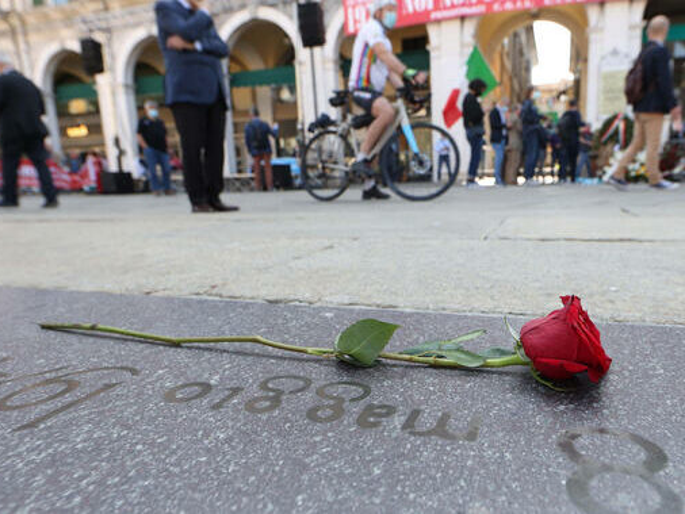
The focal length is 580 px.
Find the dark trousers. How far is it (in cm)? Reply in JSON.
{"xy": [202, 149], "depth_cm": 498.6}
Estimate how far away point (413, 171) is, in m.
5.584
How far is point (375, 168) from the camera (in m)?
5.821
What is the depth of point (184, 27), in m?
4.417
